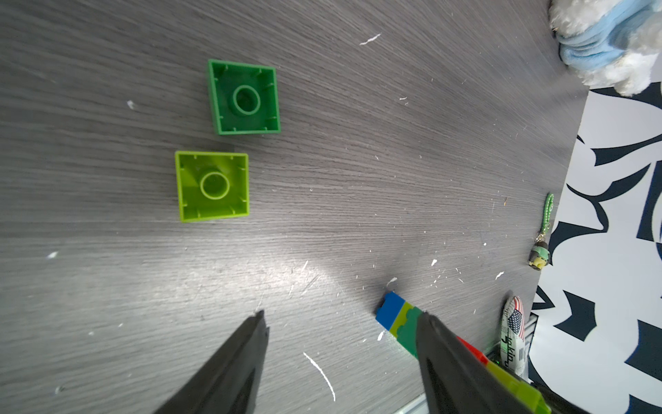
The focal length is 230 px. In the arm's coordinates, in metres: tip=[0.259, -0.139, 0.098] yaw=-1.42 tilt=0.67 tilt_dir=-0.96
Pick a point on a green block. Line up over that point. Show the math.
Green block: pixel (242, 85)
Spot straight below the gripper: (268, 256)
Offset right in the picture ≈ -0.014 m
Offset up in the picture ≈ 0.098 m
Picture right, in the arm's axes = (cos(yaw), sin(yaw)) = (cos(-1.42), sin(-1.42)) = (0.150, -0.989)
Picture up, in the arm's axes = (-sin(yaw), cos(yaw)) = (0.989, 0.150)
Move = offset right × picture right + offset up × picture up = -0.014 × (0.150, -0.989) + 0.098 × (0.989, 0.150) = (0.095, 0.029) m
New position = tip + move = (0.259, -0.139) + (0.095, 0.029) = (0.354, -0.110) m
Length of the move = √(0.095² + 0.029²) = 0.099 m
Already lined up (within 0.02 m)? 0.099 ≥ 0.02, so no
